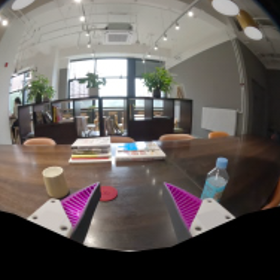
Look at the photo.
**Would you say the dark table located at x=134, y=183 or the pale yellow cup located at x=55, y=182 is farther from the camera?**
dark table

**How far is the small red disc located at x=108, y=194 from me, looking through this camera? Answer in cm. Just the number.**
42

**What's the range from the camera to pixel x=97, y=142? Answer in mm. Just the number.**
785

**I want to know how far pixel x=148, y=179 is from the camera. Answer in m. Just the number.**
0.53

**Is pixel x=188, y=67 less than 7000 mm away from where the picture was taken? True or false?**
True.

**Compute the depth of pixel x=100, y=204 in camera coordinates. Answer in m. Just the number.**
0.36

